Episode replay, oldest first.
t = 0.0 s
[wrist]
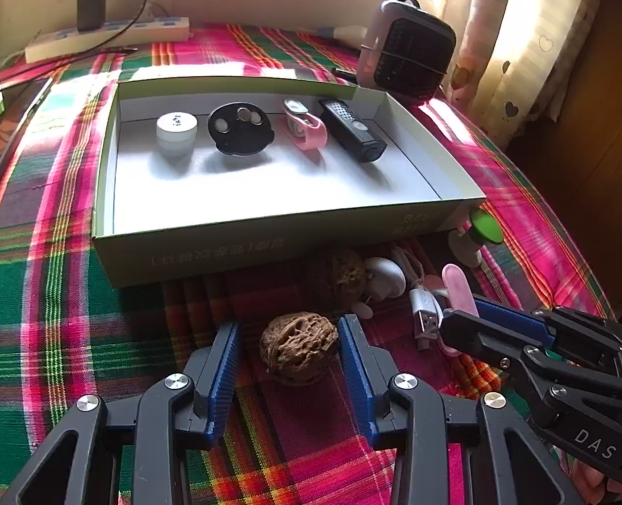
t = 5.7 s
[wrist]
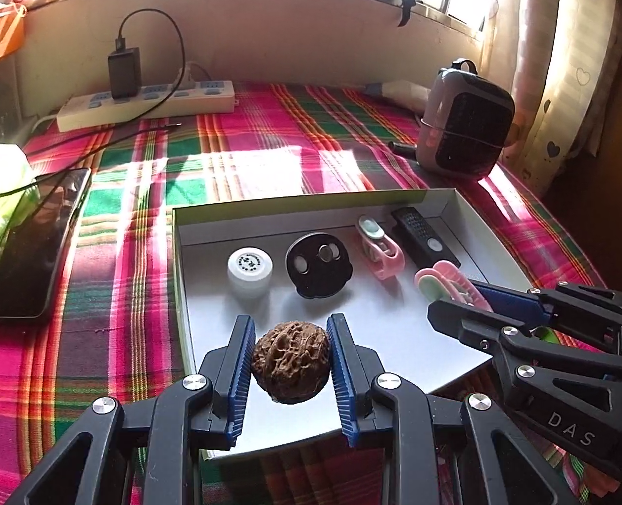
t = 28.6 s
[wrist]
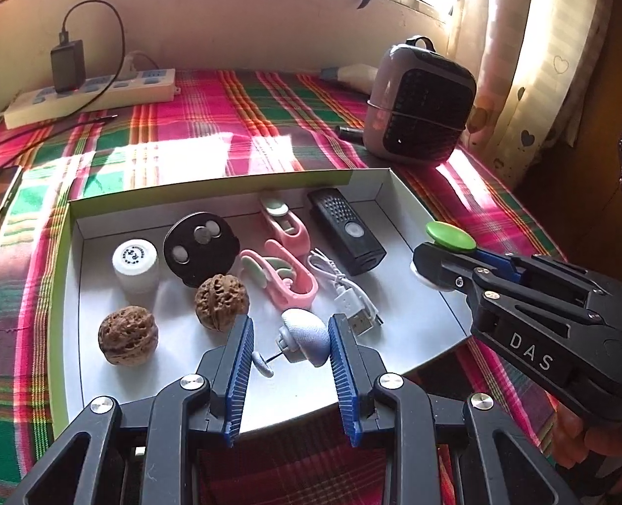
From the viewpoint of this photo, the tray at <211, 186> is 0.184 metres away.
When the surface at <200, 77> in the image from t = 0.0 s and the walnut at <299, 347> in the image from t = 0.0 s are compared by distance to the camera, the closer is the walnut at <299, 347> in the image from t = 0.0 s.
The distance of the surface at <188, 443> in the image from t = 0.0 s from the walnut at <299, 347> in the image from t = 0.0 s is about 0.054 metres.
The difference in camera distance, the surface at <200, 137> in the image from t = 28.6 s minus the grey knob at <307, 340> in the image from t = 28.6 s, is 0.168 metres.
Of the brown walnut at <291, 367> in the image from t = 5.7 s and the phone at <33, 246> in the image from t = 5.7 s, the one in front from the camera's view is the brown walnut.
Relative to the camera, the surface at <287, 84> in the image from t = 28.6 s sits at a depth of 0.441 metres.
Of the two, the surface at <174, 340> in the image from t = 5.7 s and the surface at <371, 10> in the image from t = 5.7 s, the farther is the surface at <371, 10> in the image from t = 5.7 s.
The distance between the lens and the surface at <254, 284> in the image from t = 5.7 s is 0.175 metres.
